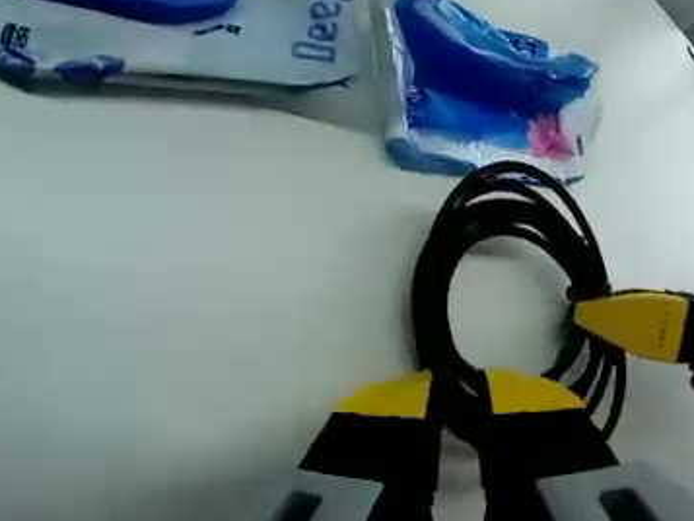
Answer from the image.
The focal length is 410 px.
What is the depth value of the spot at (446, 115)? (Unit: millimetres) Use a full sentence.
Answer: In this image, the depth of the spot at (446, 115) is roughly 172 mm.
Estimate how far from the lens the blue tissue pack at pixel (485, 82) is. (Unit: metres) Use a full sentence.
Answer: The blue tissue pack at pixel (485, 82) appears at a camera distance of 0.174 m.
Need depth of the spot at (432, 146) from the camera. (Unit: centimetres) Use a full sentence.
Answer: From where the picture was taken, the spot at (432, 146) is about 15.9 cm away.
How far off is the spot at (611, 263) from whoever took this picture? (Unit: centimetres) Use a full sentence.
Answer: From the lens, the spot at (611, 263) is about 20.7 cm away.
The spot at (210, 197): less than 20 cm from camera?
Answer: Yes
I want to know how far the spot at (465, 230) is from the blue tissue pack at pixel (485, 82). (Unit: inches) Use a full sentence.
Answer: The Euclidean distance from the spot at (465, 230) to the blue tissue pack at pixel (485, 82) measures 3.2 in.
